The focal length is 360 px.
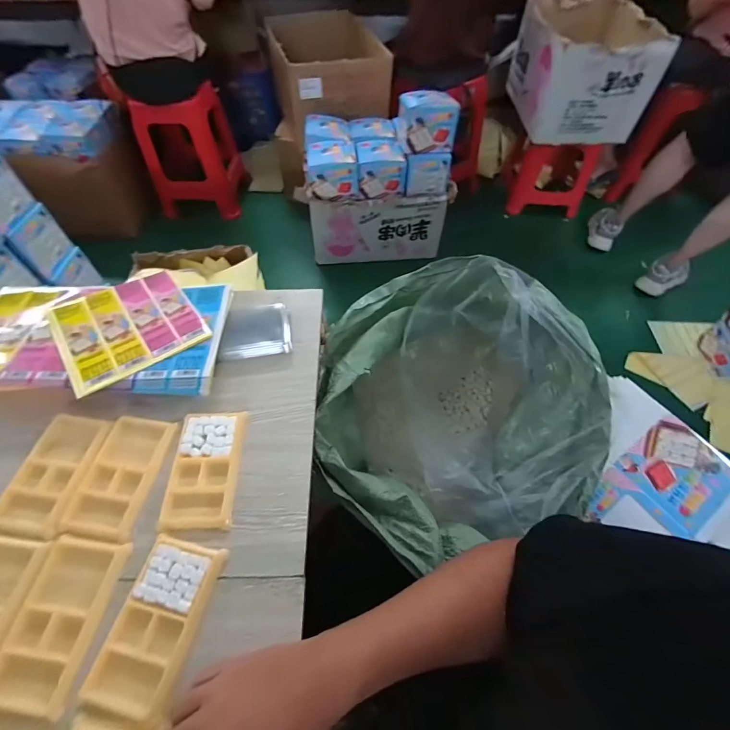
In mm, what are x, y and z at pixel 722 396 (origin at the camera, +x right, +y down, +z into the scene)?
(1176, 105, 1179)

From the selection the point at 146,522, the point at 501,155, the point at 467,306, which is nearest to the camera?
the point at 146,522

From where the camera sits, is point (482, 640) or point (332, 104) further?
point (332, 104)

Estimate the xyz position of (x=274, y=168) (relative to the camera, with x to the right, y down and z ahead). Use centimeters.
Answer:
(-42.6, -93.1, 169.4)

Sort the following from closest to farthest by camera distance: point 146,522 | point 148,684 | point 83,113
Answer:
1. point 148,684
2. point 146,522
3. point 83,113

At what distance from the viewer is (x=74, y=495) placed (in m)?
0.397

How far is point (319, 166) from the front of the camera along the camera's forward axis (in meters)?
1.160

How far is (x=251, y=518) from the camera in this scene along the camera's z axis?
1.295ft

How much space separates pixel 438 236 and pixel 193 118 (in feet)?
3.398

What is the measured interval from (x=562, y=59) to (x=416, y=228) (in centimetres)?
70.1

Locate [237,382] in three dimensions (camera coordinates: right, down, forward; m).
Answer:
(-0.172, 0.023, 0.484)

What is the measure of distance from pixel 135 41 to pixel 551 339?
5.090 ft

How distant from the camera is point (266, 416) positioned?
1.493 ft

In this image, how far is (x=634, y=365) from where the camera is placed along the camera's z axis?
1271 millimetres

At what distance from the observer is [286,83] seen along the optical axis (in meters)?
1.312

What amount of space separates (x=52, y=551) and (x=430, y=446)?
514mm

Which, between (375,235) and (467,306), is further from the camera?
(375,235)

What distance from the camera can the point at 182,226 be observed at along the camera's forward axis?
1.616m

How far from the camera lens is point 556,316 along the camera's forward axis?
0.534 meters

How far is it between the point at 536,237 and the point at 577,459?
4.582ft

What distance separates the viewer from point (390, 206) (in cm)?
126.4

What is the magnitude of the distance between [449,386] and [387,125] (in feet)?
3.553

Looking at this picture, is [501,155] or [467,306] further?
[501,155]
